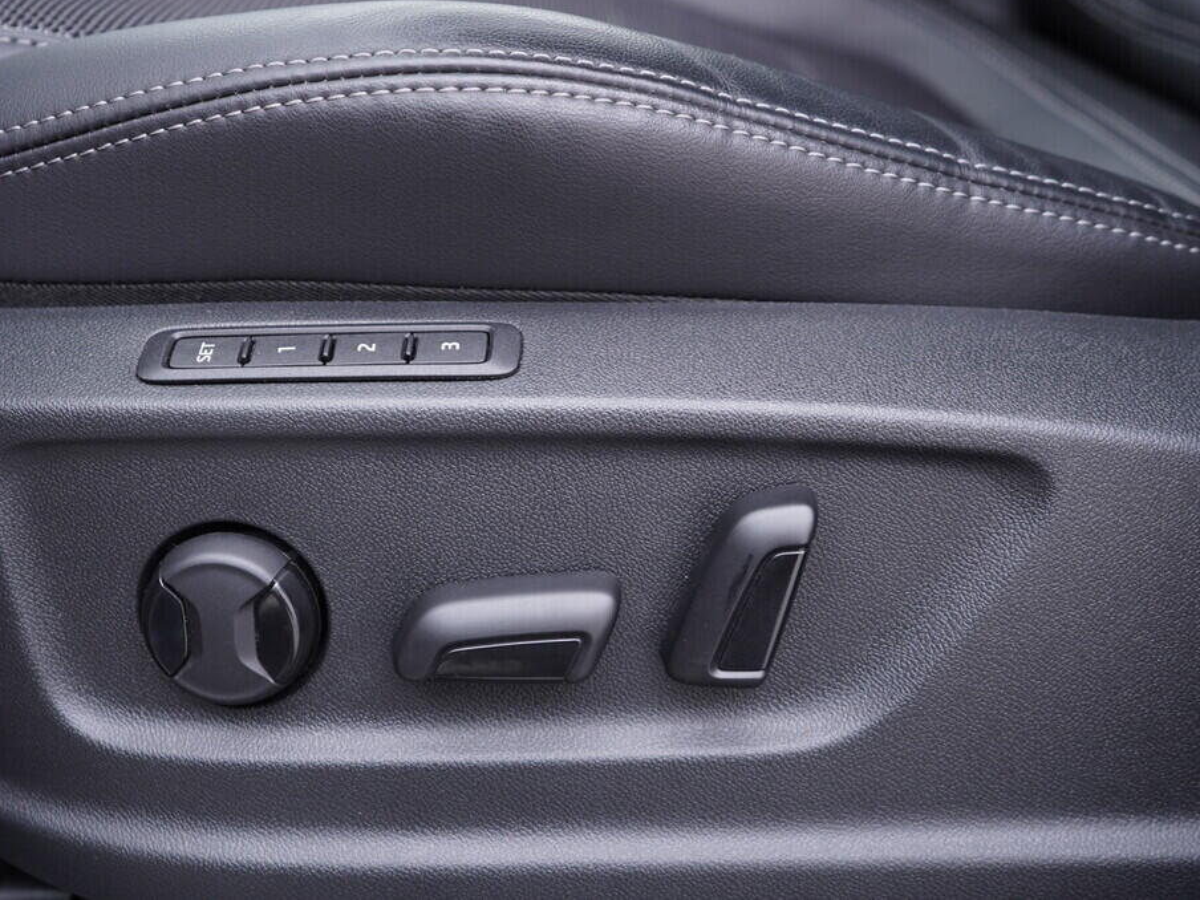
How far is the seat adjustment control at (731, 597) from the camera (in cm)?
33.0
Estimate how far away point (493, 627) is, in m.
0.328
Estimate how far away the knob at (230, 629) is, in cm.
34.7
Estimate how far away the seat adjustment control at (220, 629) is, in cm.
34.7
